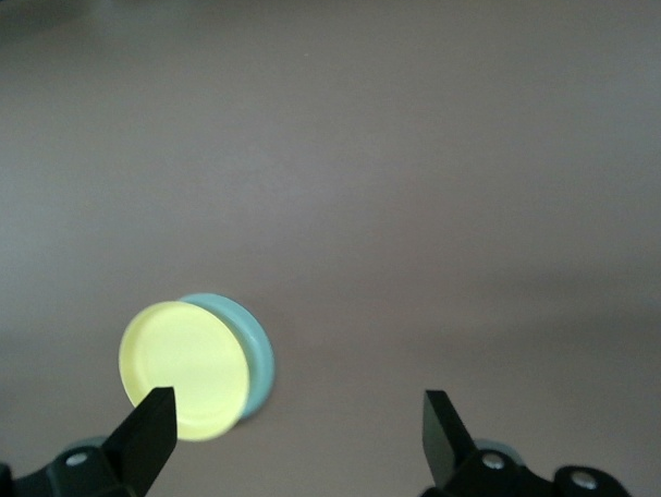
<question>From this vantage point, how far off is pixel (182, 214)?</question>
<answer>Estimated at 56.2 cm.</answer>
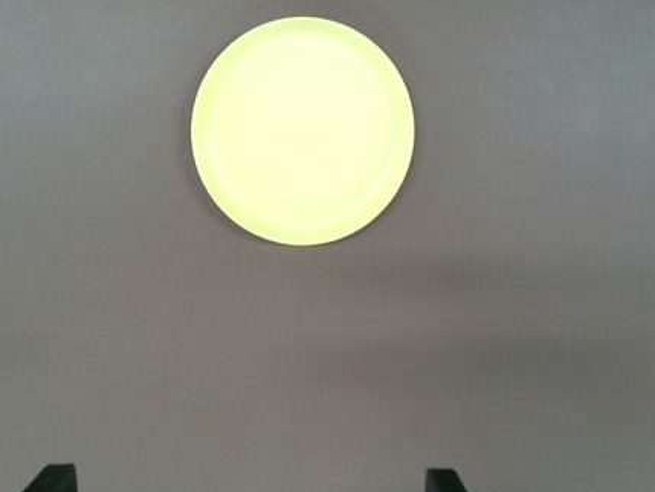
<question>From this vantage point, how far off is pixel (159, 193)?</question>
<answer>Estimated at 50.6 cm.</answer>
